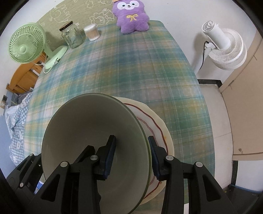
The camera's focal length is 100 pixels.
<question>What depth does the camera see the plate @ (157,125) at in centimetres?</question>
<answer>14.8</answer>
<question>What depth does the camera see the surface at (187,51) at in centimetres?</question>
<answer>54.5</answer>
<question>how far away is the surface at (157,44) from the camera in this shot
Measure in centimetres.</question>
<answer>27.4</answer>
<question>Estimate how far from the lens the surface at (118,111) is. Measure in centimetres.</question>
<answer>8.6</answer>
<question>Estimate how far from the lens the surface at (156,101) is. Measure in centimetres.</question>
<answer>21.3</answer>
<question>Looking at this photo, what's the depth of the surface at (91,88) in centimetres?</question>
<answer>25.5</answer>
